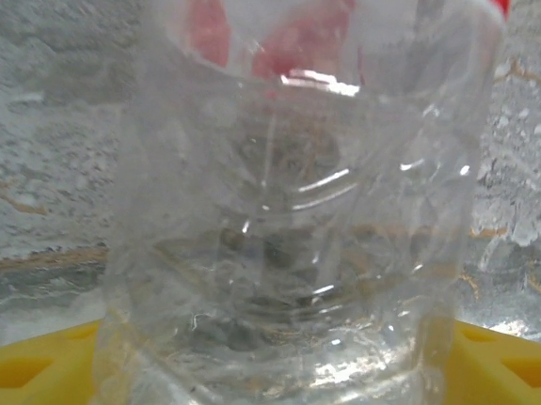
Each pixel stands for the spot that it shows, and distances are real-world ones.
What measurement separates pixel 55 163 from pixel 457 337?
0.367ft

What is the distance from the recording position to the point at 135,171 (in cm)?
10.7

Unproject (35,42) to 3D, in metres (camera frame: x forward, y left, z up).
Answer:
(0.102, 0.066, 0.045)

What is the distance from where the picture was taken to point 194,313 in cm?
11.1

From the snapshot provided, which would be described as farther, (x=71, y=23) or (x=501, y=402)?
(x=71, y=23)

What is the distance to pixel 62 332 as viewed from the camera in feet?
0.264

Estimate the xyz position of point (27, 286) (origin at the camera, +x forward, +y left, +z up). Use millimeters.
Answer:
(108, 72, -25)

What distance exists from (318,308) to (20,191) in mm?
94

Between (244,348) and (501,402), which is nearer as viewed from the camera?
(501,402)

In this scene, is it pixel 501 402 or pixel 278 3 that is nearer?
pixel 501 402

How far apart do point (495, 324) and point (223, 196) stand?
9.7 centimetres

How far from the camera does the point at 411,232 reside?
4.43 inches

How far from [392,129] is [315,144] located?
24mm

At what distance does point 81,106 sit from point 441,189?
10.9cm

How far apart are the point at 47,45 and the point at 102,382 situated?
9.0 cm

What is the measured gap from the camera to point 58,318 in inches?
4.33

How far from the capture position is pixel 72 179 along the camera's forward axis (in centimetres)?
10.6

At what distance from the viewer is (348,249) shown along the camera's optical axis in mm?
112

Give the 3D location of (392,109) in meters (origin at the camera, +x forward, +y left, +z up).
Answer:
(0.109, -0.036, 0.028)

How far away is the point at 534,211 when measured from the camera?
116 millimetres

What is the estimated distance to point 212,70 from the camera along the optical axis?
10.5 cm
